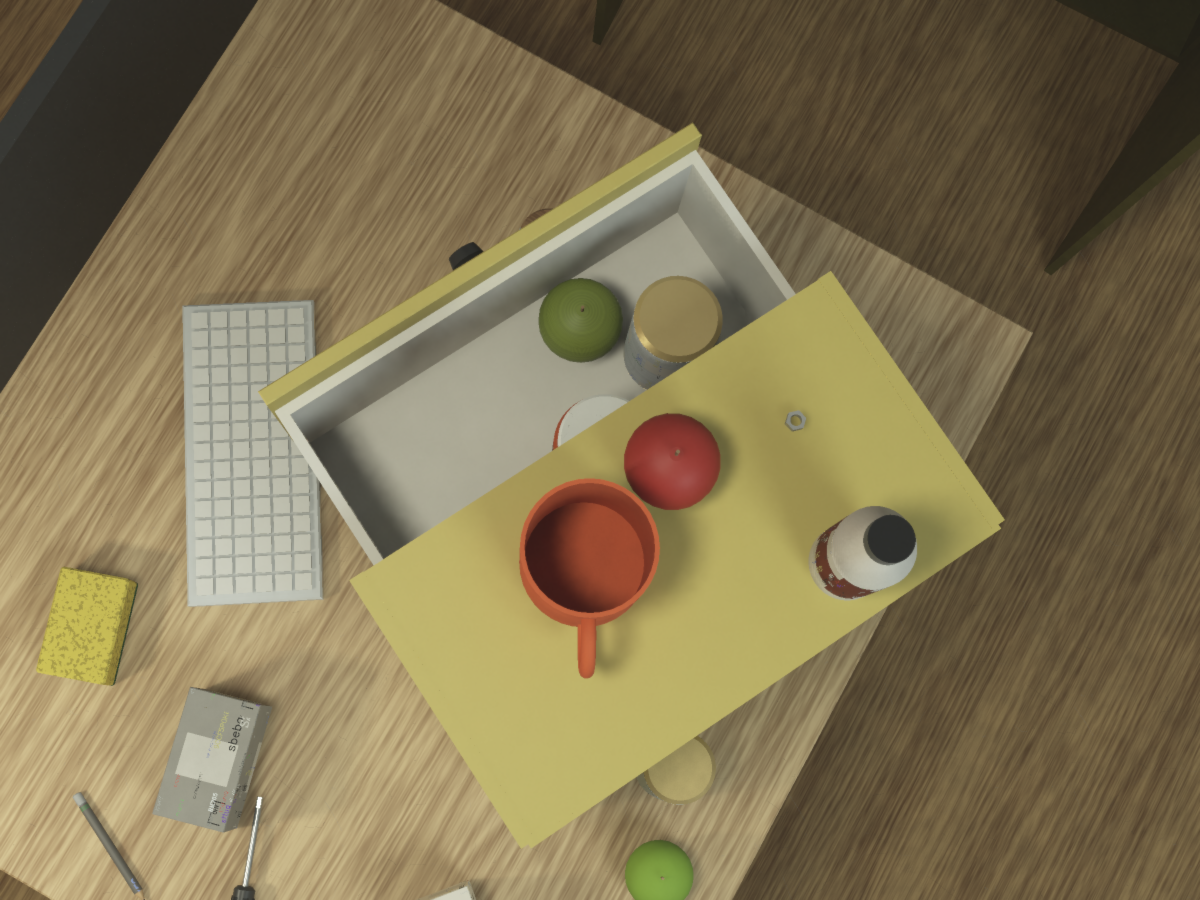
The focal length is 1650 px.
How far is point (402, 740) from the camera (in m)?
1.601
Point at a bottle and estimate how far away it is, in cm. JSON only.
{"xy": [863, 553], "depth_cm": 103.1}
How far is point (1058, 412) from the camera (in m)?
2.572
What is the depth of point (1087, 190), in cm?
263.7
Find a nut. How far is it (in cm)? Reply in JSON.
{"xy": [799, 416], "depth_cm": 116.4}
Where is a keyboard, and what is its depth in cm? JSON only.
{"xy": [247, 458], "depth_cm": 162.6}
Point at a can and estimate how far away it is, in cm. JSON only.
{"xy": [670, 328], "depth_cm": 121.2}
